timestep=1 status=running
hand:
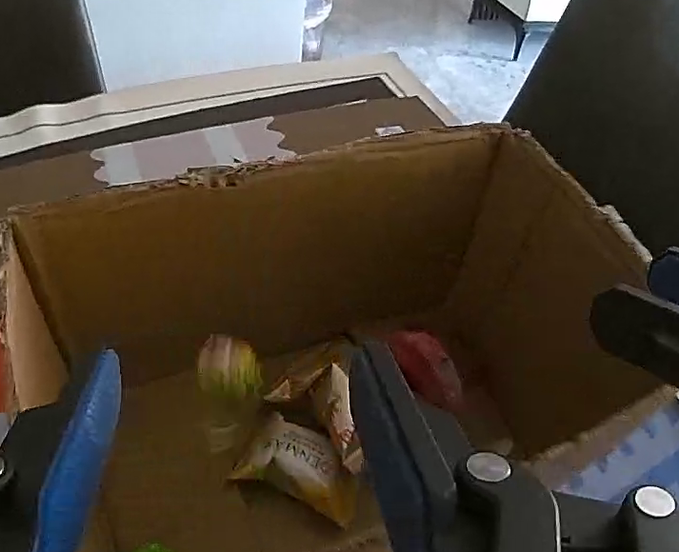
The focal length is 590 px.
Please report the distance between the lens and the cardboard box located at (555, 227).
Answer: 10 inches
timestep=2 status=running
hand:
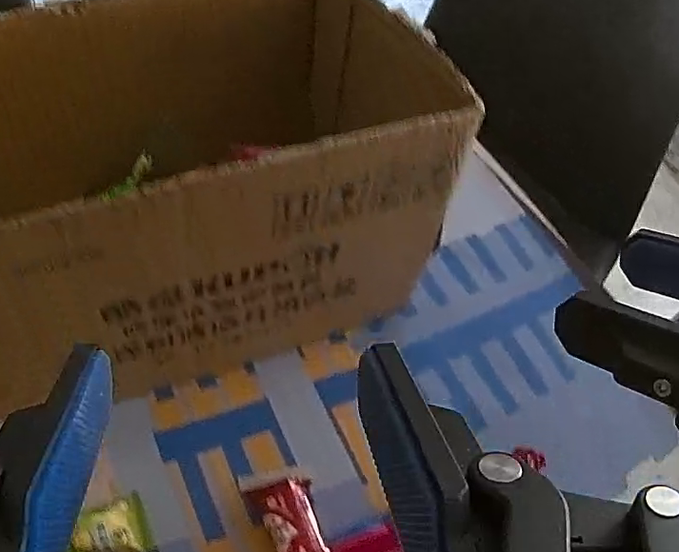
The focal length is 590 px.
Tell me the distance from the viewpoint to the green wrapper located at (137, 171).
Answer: 13 inches
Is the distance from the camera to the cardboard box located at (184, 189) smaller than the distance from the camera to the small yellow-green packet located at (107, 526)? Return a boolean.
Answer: true
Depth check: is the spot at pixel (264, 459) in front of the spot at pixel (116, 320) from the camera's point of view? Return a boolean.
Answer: false
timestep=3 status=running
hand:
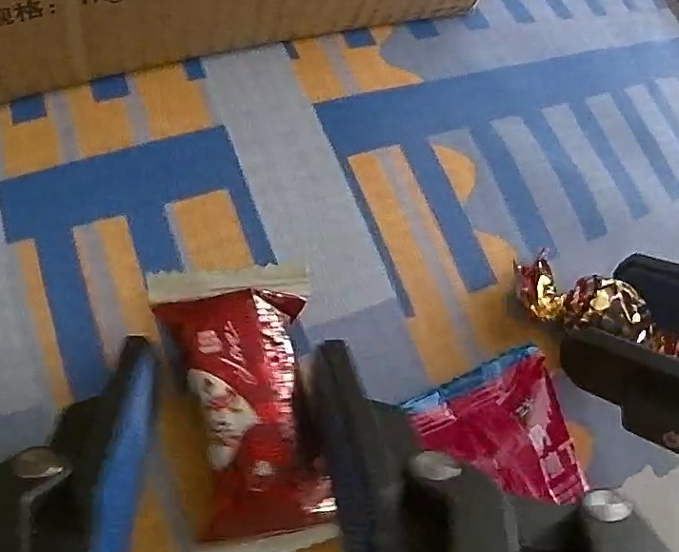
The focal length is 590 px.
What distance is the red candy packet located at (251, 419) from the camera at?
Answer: 4 inches
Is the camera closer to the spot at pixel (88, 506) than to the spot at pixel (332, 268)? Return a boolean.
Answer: true
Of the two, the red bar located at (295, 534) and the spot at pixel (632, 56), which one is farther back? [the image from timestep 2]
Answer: the spot at pixel (632, 56)
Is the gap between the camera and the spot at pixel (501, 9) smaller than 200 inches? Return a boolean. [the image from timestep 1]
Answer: true
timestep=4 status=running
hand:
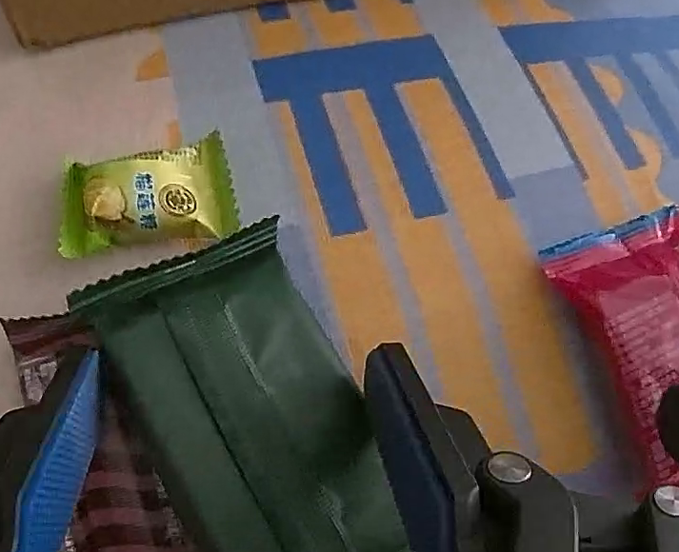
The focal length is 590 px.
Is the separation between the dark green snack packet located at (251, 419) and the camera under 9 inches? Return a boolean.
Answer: true
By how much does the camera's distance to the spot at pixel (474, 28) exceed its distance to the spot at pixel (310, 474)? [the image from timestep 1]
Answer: 84 inches
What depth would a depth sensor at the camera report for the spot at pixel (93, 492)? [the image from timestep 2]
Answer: 10 inches
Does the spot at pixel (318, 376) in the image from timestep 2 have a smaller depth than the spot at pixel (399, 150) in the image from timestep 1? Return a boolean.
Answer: false
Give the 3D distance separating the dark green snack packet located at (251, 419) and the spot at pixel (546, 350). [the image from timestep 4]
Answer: 3 inches
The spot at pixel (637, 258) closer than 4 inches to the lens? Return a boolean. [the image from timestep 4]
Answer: false
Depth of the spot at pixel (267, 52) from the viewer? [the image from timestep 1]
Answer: 55 inches
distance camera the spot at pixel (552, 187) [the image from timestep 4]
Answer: 6 inches
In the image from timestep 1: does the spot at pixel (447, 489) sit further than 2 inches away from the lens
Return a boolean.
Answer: true
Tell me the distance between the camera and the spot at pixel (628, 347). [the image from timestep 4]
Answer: 5 inches
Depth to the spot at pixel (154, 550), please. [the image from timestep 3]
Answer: 4 inches
